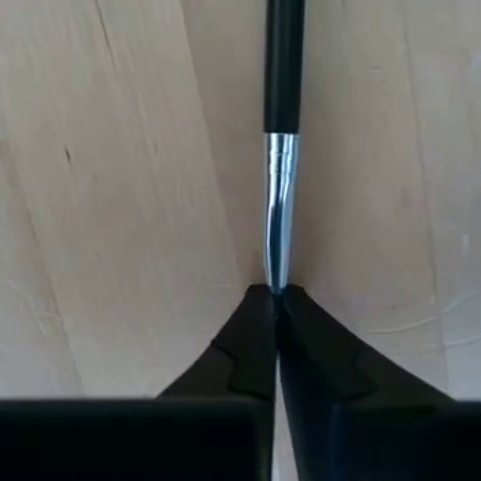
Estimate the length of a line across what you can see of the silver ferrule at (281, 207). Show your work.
Actual size ≈ 3.4 cm
Edge pixels: (280, 292), (282, 133)
Apparent size = sqrt((282 - 280)^2 + (292 - 133)^2) = 159 px
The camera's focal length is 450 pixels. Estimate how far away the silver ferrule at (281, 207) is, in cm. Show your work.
Depth = focal length * actual size / apparent size = 450 * 3.4 / 159 = 9.6 cm
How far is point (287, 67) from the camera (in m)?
0.08
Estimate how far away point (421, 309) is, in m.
0.10
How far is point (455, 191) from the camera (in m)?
0.09
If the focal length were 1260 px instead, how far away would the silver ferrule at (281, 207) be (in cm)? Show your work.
Depth = focal length * actual size / apparent size = 1260 * 3.4 / 159 = 26.9 cm
